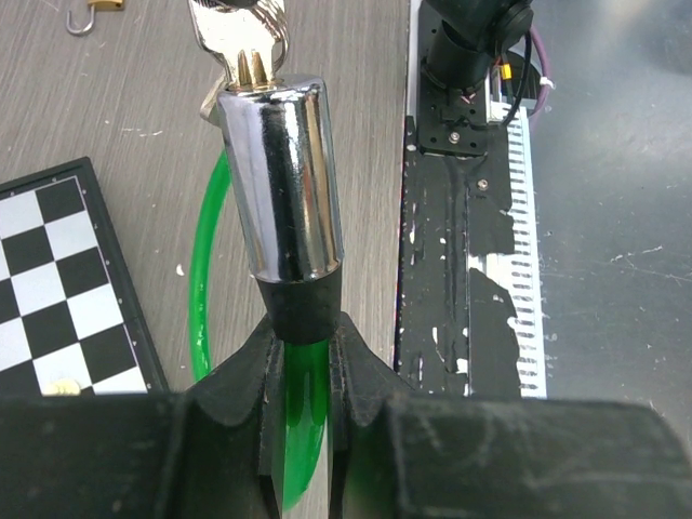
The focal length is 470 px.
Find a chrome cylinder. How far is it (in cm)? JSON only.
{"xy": [276, 123], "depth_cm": 8.7}
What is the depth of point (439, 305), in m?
0.41
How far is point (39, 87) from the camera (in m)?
0.46
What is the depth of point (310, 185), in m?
0.09
